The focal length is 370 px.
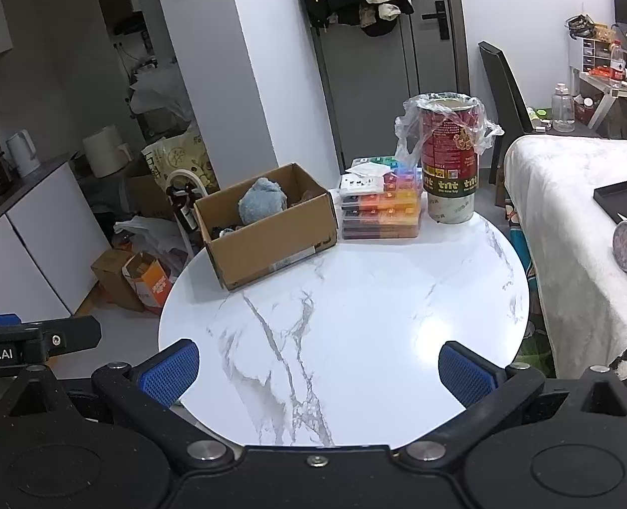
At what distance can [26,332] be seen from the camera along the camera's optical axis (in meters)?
0.134

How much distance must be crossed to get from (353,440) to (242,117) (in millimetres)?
1060

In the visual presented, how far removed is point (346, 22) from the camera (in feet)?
5.018

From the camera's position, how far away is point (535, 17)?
1385mm

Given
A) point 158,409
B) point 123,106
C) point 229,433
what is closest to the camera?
point 158,409

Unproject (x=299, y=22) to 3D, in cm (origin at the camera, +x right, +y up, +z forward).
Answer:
(-6.9, 109.7, 152.5)

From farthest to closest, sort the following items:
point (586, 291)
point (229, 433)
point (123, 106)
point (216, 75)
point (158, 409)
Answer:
1. point (123, 106)
2. point (216, 75)
3. point (586, 291)
4. point (229, 433)
5. point (158, 409)

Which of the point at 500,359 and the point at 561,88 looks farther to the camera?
the point at 561,88

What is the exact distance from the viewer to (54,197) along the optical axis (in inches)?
60.59

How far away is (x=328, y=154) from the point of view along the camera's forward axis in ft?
6.468

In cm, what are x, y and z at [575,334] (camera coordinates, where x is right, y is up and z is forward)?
(68.5, -21.2, 79.1)

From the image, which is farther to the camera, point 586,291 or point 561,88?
point 561,88

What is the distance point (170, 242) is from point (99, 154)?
2.514ft

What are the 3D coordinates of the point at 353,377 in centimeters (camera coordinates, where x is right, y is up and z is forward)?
(4.6, -14.3, 41.9)

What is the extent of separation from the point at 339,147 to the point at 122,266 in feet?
4.532

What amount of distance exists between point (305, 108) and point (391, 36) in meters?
0.641

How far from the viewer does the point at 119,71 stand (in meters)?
1.859

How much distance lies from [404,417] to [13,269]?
1.750m

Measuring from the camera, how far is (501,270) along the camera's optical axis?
50.0 cm

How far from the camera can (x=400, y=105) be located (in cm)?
191.2

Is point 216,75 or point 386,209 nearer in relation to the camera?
point 386,209

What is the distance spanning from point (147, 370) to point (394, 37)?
200.9cm

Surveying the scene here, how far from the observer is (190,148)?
1.290m
